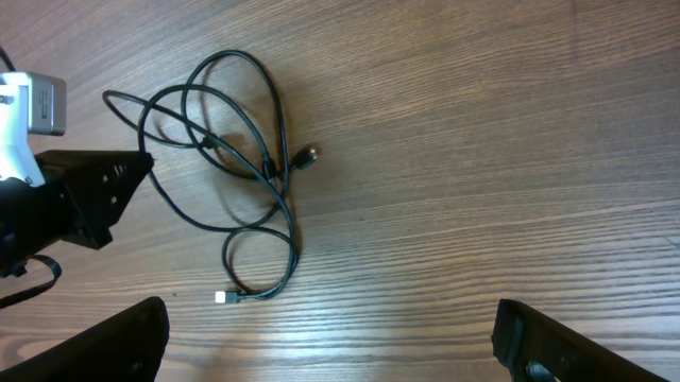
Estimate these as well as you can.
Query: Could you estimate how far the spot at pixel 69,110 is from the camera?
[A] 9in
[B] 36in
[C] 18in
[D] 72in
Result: C
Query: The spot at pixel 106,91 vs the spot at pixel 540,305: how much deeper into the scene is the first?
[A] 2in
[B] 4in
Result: B
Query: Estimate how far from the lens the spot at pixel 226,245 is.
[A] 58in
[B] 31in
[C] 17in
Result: C
